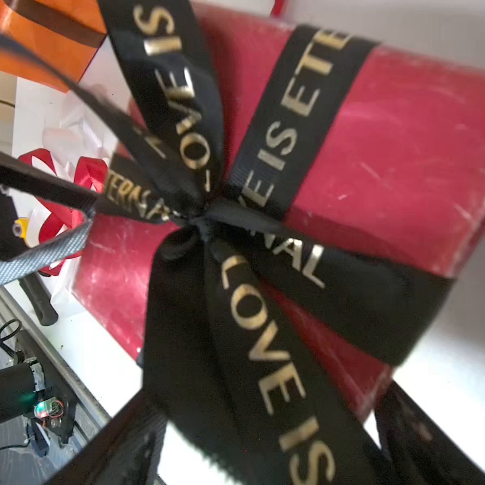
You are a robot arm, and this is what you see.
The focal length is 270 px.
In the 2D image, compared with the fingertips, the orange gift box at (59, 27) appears higher.
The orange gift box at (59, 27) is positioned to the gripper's left.
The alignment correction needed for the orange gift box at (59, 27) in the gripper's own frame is 22.3 cm left and 14.5 cm up.
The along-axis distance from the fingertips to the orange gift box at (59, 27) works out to 28.5 cm.
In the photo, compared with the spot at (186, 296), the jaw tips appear lower.
